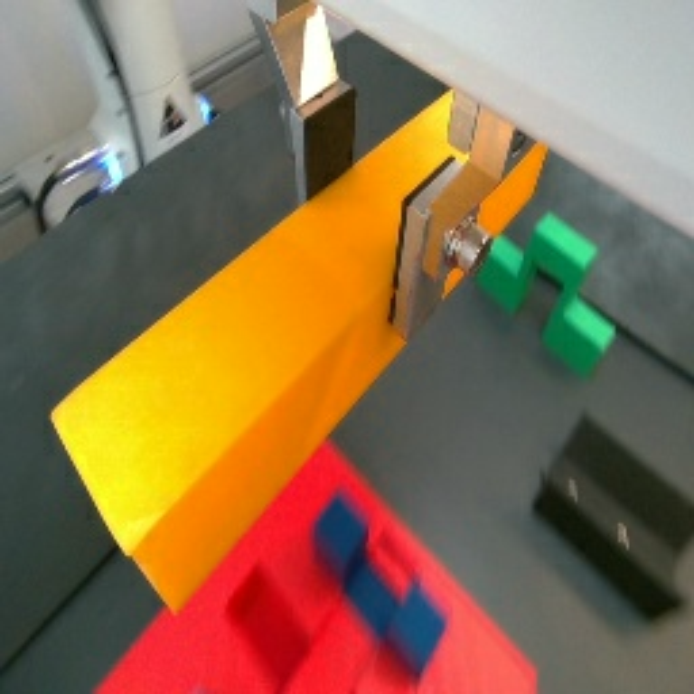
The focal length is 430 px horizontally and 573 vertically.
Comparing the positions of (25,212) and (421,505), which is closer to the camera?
(421,505)

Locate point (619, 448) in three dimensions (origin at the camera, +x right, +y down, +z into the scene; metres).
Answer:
(0.273, 0.072, 0.410)

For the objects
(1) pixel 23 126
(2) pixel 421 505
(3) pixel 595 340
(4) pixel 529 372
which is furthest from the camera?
(1) pixel 23 126

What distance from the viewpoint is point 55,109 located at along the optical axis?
0.765 m

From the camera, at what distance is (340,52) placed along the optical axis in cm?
52.2

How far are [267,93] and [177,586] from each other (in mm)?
431

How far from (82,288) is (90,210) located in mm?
53

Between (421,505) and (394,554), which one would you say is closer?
(394,554)

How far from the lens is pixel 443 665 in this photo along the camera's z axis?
1.007 feet

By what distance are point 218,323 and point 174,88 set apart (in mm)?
480

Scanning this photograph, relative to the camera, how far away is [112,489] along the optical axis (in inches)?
4.01

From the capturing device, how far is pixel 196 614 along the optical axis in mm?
321

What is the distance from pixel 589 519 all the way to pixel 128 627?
1.337 ft

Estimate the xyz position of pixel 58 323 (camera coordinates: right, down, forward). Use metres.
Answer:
(-0.244, -0.017, 0.366)

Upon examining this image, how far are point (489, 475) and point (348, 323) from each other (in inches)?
13.88

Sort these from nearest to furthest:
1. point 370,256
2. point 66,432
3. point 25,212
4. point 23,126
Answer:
point 66,432 < point 370,256 < point 25,212 < point 23,126

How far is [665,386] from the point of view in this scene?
19.09 inches

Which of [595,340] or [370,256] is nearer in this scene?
[370,256]

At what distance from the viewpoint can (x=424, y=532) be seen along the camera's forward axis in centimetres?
40.7

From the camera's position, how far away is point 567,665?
35.5 cm

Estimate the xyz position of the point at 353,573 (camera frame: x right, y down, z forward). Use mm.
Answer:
(12, 131, 331)

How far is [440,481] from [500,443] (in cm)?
7.6

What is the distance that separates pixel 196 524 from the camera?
112mm
